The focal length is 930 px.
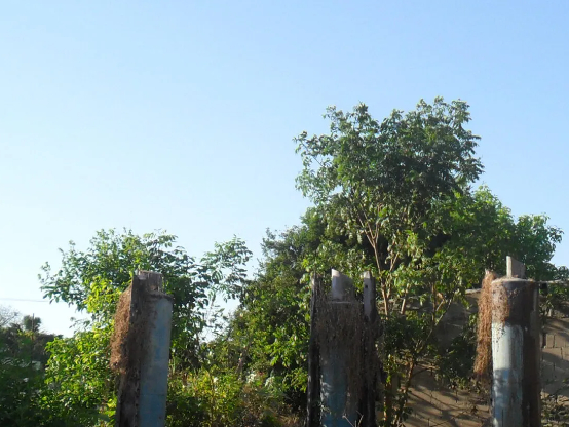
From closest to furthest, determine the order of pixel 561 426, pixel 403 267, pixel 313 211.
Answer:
1. pixel 561 426
2. pixel 403 267
3. pixel 313 211

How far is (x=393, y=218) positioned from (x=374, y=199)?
8.58 ft

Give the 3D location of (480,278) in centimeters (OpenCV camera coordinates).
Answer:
(281, 93, 1307)

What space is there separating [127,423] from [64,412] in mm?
1956

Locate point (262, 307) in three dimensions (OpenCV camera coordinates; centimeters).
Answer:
(-31, 139, 1369)

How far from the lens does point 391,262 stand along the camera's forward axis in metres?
14.6

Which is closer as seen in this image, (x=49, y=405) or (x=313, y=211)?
(x=49, y=405)

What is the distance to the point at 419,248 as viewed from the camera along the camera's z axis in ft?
45.6

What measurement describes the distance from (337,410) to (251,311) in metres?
3.94

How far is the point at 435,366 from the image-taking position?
1291 centimetres

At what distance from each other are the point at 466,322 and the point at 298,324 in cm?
242

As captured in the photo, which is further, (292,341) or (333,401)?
(292,341)

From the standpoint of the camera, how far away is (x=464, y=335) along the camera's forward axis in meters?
12.8

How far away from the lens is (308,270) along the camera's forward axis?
16.0 meters

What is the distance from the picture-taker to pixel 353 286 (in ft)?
35.8

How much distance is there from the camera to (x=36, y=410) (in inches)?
293

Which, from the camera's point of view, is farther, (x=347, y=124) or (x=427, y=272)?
(x=347, y=124)

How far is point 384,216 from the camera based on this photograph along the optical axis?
653 inches

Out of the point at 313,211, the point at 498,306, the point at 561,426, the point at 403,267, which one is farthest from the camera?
the point at 313,211

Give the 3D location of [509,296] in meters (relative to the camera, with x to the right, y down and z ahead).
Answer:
(2.25, 0.82, 9.07)

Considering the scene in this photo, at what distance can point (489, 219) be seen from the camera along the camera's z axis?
1436 centimetres

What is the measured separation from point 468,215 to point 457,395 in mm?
2933

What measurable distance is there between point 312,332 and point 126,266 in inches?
225
